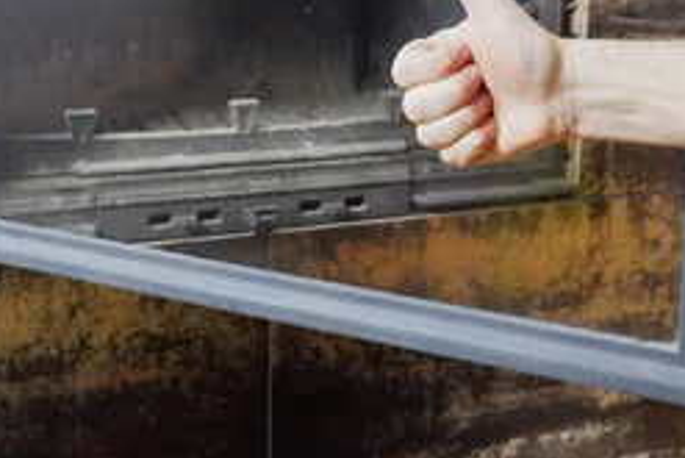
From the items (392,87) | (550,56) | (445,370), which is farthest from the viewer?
(445,370)

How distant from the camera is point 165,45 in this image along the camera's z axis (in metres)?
1.23

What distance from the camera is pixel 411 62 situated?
0.95 metres

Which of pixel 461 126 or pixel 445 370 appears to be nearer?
pixel 461 126

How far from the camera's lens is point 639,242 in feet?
3.04

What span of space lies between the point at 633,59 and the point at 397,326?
0.97ft

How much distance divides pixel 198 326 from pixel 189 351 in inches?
1.2

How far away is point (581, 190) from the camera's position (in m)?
1.32

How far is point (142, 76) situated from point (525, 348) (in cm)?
45

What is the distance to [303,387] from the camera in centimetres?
163

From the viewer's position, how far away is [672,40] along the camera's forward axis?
937 mm

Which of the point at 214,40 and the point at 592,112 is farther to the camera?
the point at 214,40

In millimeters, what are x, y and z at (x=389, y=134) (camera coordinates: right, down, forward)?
(41, -83, 1208)

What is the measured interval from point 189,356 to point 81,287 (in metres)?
0.15

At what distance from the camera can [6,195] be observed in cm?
128

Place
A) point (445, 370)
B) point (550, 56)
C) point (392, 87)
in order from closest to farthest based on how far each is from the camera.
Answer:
point (550, 56), point (392, 87), point (445, 370)

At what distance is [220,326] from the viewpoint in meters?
1.57

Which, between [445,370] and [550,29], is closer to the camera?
[550,29]

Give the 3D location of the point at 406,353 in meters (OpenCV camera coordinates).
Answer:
(0.08, 0.15, 1.67)

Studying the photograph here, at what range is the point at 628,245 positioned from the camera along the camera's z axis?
991mm

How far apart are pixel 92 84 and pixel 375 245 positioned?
0.31 meters

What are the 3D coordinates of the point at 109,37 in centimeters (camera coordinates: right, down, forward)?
(-21, -18, 124)

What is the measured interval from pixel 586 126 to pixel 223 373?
75 centimetres
